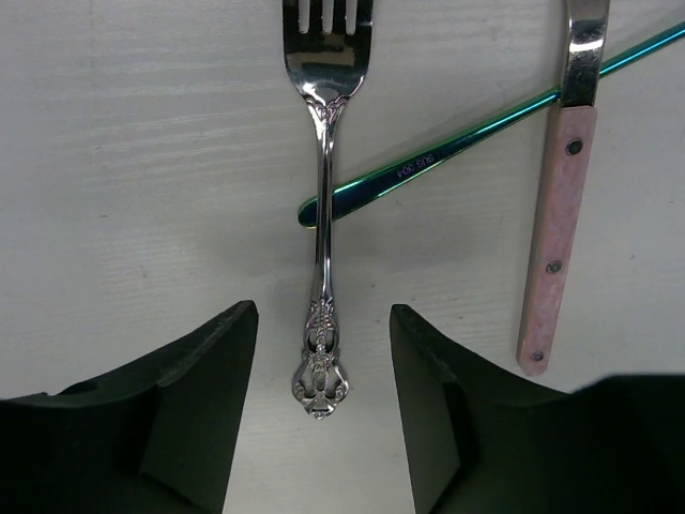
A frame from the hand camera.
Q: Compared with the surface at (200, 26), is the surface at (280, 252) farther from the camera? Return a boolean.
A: True
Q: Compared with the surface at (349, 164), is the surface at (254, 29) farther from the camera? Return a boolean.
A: False
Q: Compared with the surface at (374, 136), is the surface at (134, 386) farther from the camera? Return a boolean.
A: False
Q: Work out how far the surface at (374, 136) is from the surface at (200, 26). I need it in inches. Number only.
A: 2.4
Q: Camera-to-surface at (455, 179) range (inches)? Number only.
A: 5.8
